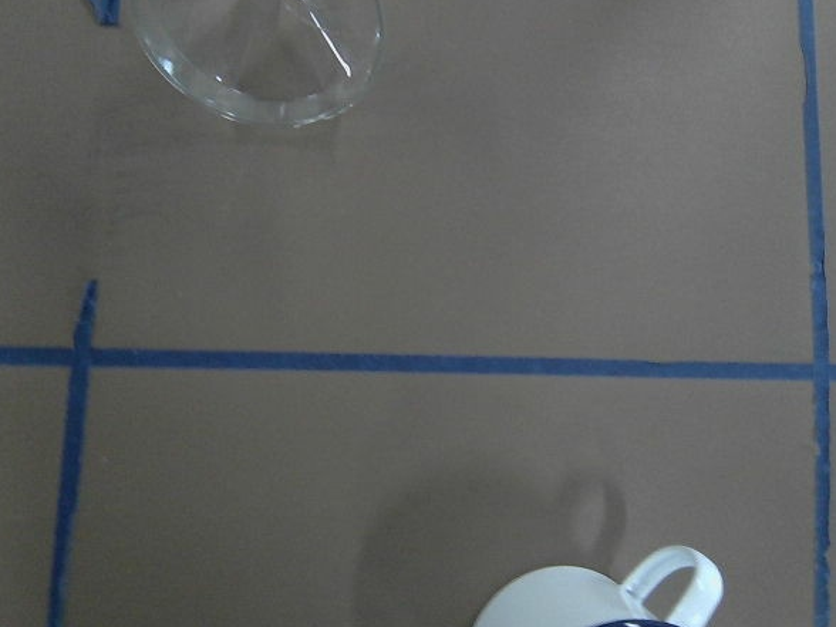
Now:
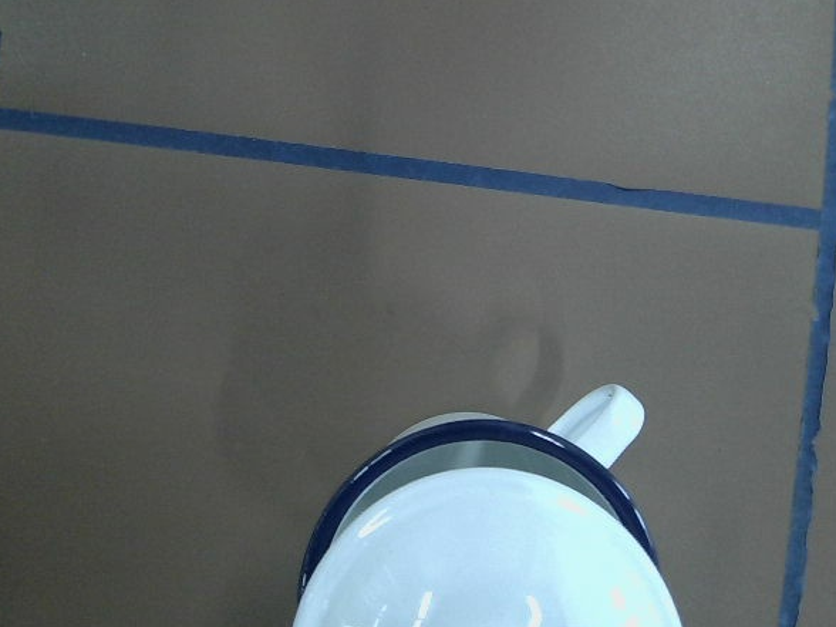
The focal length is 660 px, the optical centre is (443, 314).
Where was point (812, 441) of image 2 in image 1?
[824, 555]
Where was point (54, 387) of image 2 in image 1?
[184, 599]
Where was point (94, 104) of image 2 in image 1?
[193, 337]
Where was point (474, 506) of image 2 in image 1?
out of view
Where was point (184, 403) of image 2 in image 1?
[303, 597]
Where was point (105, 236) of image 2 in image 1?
[217, 456]
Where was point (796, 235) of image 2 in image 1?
[796, 386]
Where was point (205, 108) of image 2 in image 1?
[295, 331]
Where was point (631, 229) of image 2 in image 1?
[666, 397]
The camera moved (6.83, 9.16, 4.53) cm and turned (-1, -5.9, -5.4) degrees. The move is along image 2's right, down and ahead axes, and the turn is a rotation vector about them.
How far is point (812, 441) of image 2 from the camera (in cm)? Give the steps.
In image 1: (824, 555)
Lens distortion: small
Without the rotation = (824, 555) rotated by (1, 5.9, 5.4) degrees = (891, 598)
Parallax in y = 598 - 441 = 157 px
Pixels from centre = 598 - 314 = 284 px
Depth = (focal length * move down - pixels from centre * move ahead) / parallax = (660 * 9.16 - 284 * 4.53) / 157 = (6045.6 - 1286.52) / 157 = 4759.08 / 157 = 30.3 cm
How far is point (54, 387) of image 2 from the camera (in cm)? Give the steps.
In image 1: (184, 599)
Lens distortion: small
Without the rotation = (184, 599) rotated by (1, 5.9, 5.4) degrees = (237, 554)
Parallax in x = 237 - 54 = 183 px
Pixels from centre = 237 - 443 = -206 px
Depth = (focal length * move right - pixels from centre * move ahead) / parallax = (660 * 6.83 - (-206) * 4.53) / 183 = (4507.8 - (-933.18)) / 183 = 5440.98 / 183 = 29.7 cm
